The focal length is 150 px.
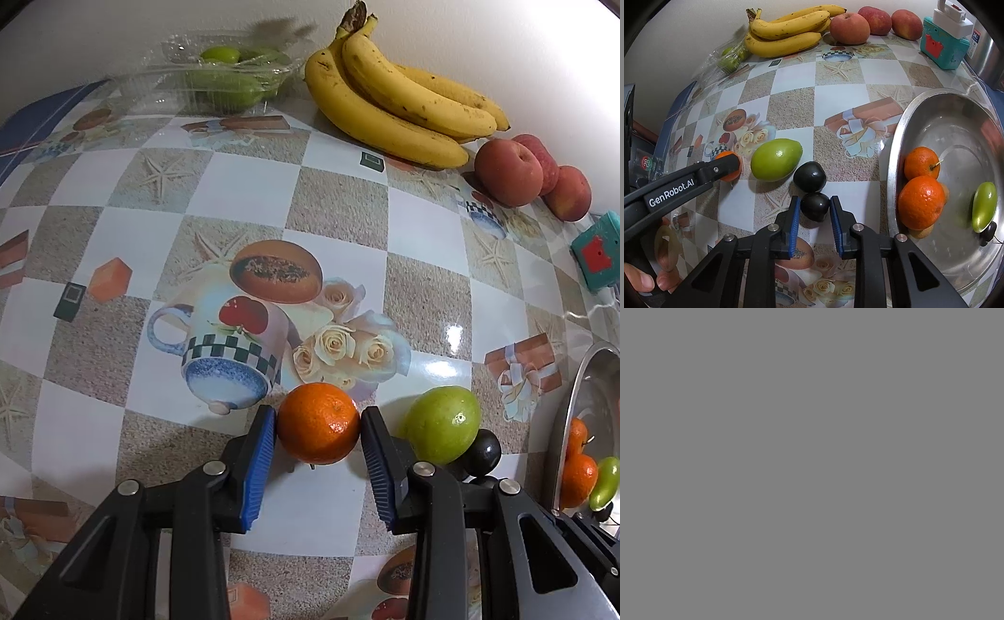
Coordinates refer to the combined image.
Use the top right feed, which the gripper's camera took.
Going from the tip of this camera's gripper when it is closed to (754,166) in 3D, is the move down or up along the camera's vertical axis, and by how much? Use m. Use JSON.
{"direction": "up", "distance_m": 0.033}

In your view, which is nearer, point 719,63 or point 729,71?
point 719,63

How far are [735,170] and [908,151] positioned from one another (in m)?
0.175

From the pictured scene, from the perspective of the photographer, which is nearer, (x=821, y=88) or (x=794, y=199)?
(x=794, y=199)

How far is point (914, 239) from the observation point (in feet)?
0.329

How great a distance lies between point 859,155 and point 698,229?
0.264m

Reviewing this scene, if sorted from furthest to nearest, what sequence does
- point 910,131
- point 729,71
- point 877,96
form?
point 729,71
point 877,96
point 910,131

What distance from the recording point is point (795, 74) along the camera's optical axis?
0.629 feet

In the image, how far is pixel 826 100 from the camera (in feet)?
0.541

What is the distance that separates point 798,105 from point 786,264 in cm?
18.8

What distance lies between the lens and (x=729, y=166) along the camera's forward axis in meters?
0.131

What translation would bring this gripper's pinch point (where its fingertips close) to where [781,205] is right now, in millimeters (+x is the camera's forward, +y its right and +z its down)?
(16, -34, 8)

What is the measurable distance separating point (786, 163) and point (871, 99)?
12.4 centimetres

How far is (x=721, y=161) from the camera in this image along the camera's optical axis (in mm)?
120

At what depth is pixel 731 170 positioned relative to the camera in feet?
0.441

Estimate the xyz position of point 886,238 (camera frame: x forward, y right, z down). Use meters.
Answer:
(0.069, 0.043, 0.044)

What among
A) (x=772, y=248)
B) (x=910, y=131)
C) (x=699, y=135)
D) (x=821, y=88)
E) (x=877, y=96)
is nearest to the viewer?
(x=772, y=248)

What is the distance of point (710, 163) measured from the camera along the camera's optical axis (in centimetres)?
10.7

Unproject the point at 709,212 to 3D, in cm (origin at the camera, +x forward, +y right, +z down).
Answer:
(16.8, -15.4, 7.4)

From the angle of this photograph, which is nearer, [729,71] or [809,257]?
[809,257]

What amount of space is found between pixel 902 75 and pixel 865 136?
123mm

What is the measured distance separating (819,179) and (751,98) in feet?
0.582

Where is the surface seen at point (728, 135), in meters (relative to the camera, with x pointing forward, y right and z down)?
(0.196, -0.132, -0.044)

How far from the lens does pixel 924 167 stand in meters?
0.094

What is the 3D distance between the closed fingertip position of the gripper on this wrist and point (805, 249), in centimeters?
5.0

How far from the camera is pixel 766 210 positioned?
148 mm

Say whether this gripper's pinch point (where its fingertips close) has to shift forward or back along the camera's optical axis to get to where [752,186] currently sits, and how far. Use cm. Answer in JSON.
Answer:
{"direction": "forward", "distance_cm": 3.1}
